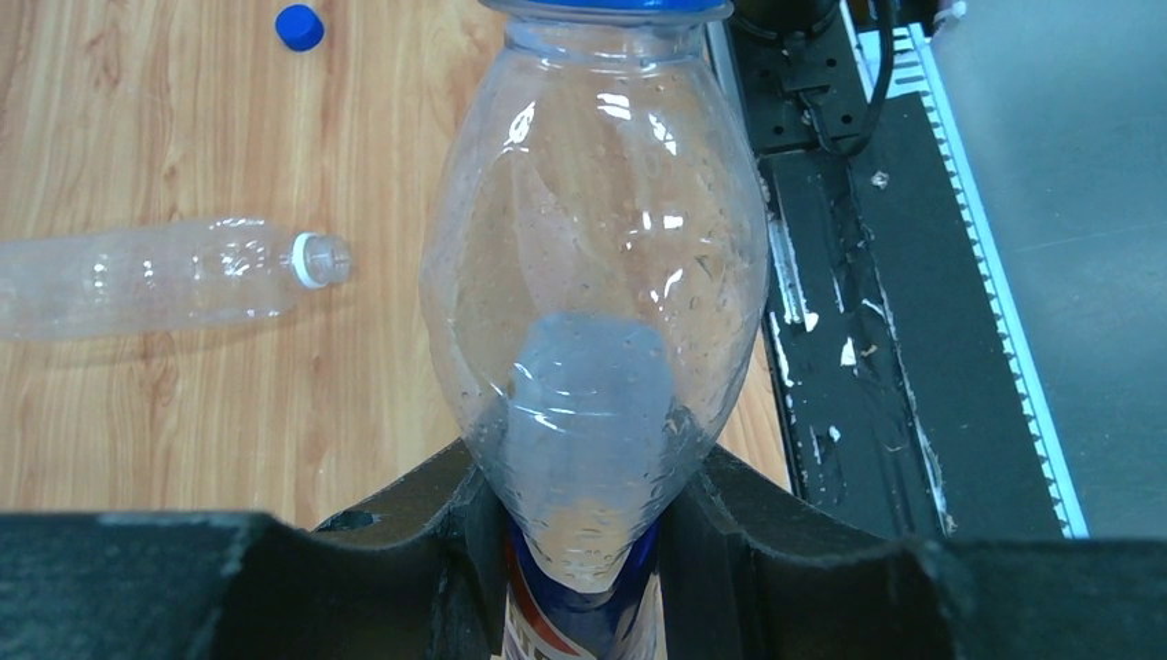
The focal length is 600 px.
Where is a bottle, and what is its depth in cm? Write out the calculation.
Position in the image: (191, 274)
Endpoints: (166, 224), (179, 329)
Size in the image = sqrt((179 - 166)**2 + (329 - 224)**2) = 106 px
Real size ~ 5.9 cm
Distance from the camera = focal length * real size / size in the image = 600 * 5.9 / 106 = 33.4 cm
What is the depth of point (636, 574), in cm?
9.8
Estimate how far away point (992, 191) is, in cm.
33.4
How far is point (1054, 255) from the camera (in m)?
0.321
